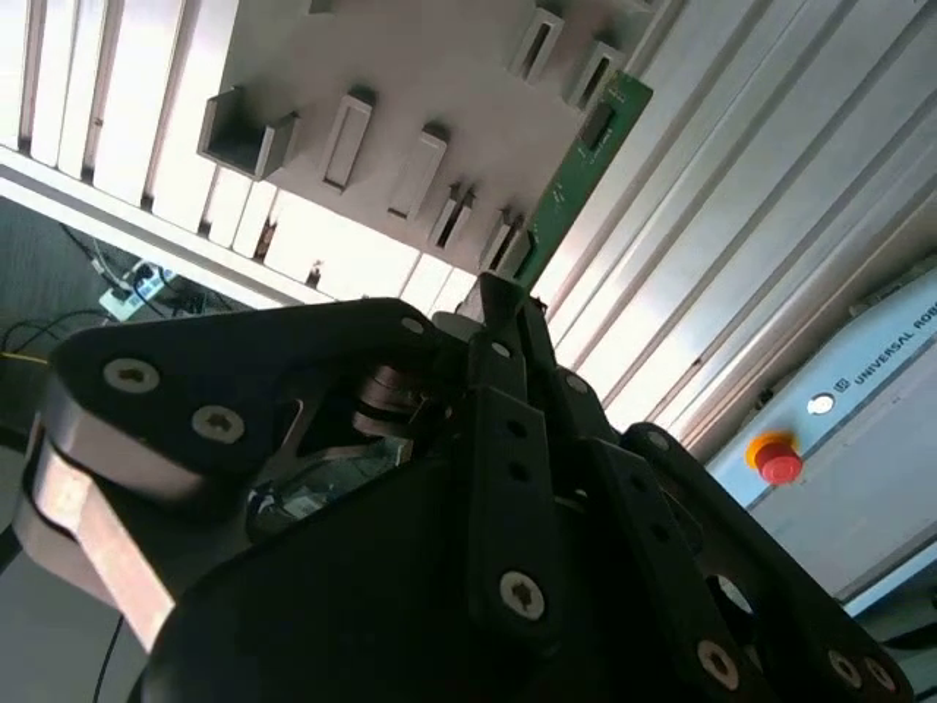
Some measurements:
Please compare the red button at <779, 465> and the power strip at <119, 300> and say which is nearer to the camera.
red button
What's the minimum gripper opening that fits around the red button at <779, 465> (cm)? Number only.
2.8
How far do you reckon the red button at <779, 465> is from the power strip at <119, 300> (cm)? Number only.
141.3
